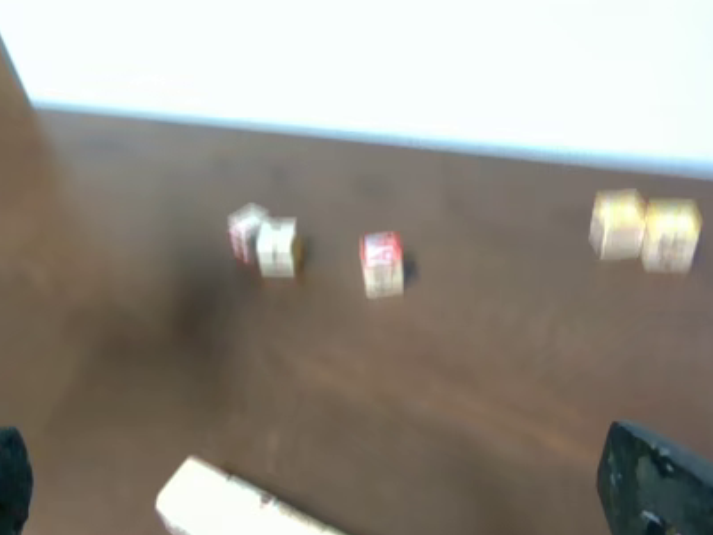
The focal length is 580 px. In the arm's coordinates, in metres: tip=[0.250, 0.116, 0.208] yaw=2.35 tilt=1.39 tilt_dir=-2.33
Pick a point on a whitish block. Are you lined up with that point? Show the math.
Whitish block: pixel (617, 210)
Spot straight below the gripper: below the image
Error right in the image ≈ 0.204 m
Error up in the image ≈ 0.315 m
Image right, in the arm's axes = (cos(yaw), sin(yaw)) = (cos(2.35), sin(2.35)) = (-0.703, 0.711)
Image up, in the arm's axes = (-sin(yaw), cos(yaw)) = (-0.711, -0.703)
Move = error right × image right + error up × image up = 0.204 × (-0.703, 0.711) + 0.315 × (-0.711, -0.703) = (-0.367, -0.076) m
Target = tip + move = (0.250, 0.116) + (-0.367, -0.076) = (-0.117, 0.040) m
Length of the move = √((-0.367)² + (-0.076)²) = 0.375 m
Lined up (within 0.02 m)? 0.375 ≥ 0.02, so no
